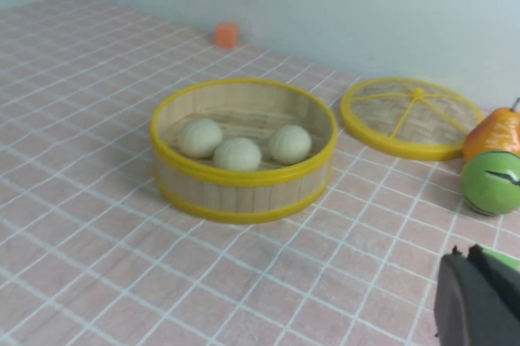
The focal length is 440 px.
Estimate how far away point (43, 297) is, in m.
0.380
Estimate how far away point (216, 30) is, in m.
0.815
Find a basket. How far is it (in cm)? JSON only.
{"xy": [253, 106], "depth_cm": 60.0}
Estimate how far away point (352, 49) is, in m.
0.762
